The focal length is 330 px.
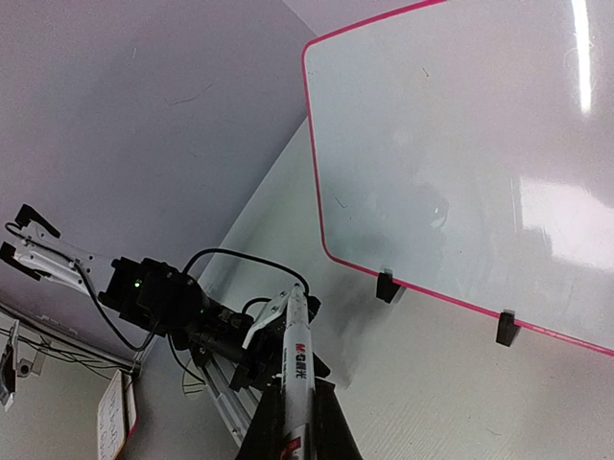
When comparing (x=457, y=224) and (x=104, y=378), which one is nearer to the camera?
(x=457, y=224)

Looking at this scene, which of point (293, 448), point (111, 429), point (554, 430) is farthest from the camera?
point (111, 429)

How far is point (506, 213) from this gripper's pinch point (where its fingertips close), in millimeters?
242

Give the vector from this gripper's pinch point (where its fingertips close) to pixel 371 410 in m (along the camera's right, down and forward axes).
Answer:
(0.082, 0.160, 0.249)

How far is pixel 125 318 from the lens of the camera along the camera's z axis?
34.2cm

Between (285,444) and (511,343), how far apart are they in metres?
0.304

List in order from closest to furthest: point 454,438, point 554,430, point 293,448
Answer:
1. point 293,448
2. point 554,430
3. point 454,438

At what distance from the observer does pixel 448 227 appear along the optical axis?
0.983 feet

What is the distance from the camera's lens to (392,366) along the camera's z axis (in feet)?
1.168

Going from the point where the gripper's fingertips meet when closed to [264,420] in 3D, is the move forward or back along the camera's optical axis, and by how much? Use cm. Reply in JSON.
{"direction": "back", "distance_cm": 2.1}

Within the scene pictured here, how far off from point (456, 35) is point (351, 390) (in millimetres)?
398

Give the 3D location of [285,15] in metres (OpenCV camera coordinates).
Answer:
(-0.039, -0.590, 0.774)

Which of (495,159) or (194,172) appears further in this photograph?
(194,172)

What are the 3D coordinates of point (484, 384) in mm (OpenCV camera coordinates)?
(185, 155, 273)

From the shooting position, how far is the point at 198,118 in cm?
74.1

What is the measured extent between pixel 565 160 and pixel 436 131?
120 millimetres

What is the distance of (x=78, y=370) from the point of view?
2.780 feet

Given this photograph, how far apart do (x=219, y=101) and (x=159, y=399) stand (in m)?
0.734

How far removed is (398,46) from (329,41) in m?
0.102

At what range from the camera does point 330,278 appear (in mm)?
504

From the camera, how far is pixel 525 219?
0.232m

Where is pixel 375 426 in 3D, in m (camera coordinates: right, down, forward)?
(0.087, 0.225, 0.328)

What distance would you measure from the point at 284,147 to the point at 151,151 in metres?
0.353

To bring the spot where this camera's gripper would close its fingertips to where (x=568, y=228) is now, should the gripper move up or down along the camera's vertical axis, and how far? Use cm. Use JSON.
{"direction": "up", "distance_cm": 5.3}

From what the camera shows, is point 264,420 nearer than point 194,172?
Yes

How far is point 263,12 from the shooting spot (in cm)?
74.1

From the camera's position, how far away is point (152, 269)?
0.352 meters
